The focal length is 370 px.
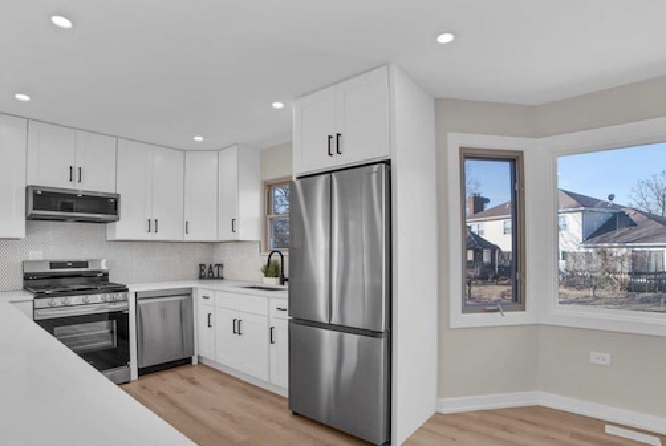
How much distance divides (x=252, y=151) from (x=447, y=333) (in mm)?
2955

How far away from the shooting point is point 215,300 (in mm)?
3912

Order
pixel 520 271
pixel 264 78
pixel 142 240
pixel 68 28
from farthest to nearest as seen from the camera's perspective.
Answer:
1. pixel 142 240
2. pixel 520 271
3. pixel 264 78
4. pixel 68 28

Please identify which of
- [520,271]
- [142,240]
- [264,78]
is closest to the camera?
[264,78]

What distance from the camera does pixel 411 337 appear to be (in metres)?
2.64

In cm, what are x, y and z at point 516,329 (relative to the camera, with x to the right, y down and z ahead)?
(156, 92, 319)

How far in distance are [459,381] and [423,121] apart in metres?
2.12

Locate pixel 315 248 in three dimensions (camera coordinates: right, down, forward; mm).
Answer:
(-138, 199, 2759)

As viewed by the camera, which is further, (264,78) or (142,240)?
(142,240)

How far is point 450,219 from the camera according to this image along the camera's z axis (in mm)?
3145

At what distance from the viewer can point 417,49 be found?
2.38 metres

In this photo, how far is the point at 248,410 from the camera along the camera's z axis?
293cm

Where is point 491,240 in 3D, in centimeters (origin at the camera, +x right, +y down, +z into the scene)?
(137, 17, 330)

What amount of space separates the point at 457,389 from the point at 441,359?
10.9 inches

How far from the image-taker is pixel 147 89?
2.81 metres

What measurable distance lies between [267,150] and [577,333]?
360cm

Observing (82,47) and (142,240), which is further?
(142,240)

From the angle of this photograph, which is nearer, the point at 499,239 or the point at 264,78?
the point at 264,78

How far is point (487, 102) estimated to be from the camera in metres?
3.27

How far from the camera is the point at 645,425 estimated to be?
8.91 ft

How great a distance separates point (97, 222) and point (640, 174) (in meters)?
5.01

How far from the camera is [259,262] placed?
174 inches

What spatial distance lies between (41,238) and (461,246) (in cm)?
399
